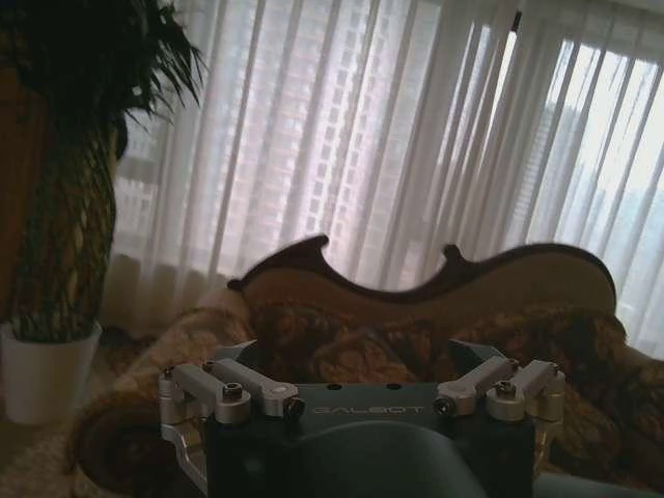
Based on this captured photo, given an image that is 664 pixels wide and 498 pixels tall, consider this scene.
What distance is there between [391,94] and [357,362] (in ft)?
4.875

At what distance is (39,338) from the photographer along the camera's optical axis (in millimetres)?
1549

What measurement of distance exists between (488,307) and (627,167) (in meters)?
1.420

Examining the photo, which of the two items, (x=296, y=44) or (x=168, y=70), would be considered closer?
(x=168, y=70)

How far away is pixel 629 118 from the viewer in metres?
2.299

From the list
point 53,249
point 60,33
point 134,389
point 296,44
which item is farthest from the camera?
point 296,44

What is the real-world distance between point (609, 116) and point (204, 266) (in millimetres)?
2433

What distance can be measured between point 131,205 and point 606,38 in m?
2.767

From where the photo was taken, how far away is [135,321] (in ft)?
7.818

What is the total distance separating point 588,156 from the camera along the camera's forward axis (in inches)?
91.43

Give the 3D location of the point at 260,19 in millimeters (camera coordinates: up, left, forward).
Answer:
(1205, 376, 2091)

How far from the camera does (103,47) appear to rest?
1.332 m

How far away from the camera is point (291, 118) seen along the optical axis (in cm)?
218.2

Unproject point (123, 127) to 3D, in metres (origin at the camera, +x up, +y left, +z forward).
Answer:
(0.491, 0.817, 1.581)

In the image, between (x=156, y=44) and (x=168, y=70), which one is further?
(x=168, y=70)

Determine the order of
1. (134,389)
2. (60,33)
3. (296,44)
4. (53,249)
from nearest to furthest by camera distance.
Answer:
(134,389) < (60,33) < (53,249) < (296,44)

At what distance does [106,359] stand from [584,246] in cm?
274.6

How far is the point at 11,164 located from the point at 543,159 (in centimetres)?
279.8

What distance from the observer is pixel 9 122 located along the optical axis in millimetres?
1969

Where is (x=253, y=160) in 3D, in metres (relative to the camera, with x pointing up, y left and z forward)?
(0.503, 0.434, 2.209)

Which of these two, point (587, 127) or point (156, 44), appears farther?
point (587, 127)

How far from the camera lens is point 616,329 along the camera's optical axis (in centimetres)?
154.7

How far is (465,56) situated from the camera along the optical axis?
2.189 meters
